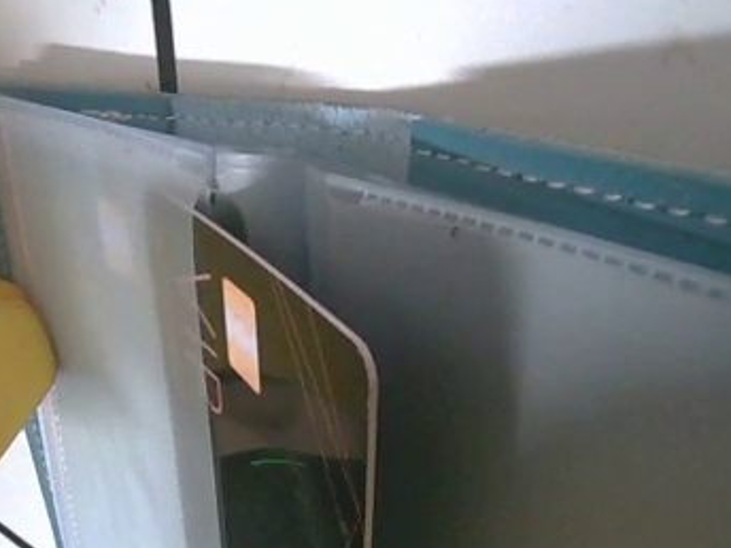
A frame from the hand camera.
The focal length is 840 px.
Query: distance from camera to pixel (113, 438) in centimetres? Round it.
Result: 14
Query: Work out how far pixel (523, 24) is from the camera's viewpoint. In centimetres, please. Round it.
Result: 8
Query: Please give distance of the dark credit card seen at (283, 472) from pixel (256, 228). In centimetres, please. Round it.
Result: 3
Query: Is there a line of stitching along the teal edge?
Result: Yes, white stitching runs along the teal edge.
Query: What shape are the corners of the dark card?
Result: Rounded
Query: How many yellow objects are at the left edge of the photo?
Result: One
